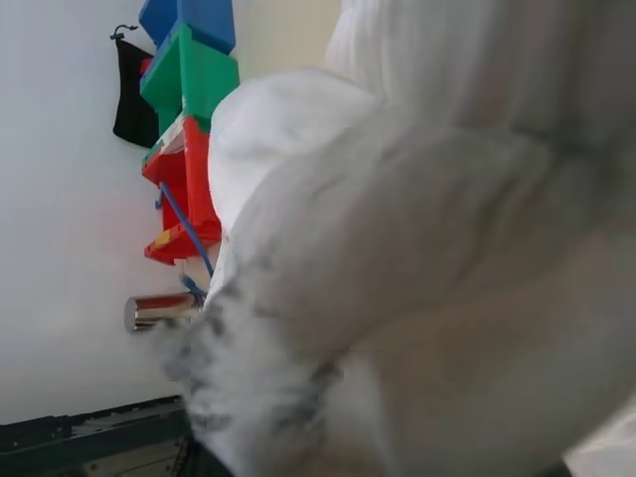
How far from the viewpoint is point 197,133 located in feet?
1.373

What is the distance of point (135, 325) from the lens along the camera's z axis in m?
0.485

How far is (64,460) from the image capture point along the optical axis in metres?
0.219

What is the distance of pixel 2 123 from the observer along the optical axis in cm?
48.3
